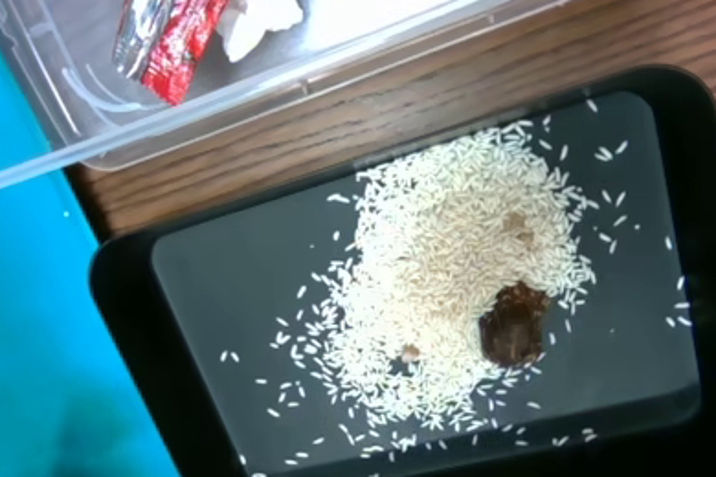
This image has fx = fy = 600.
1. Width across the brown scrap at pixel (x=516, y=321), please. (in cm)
2.9 centimetres
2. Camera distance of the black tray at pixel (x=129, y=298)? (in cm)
30.0 centimetres
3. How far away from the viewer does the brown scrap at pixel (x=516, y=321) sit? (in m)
0.279 metres
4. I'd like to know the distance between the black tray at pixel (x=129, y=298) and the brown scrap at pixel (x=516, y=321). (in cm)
19.1 centimetres
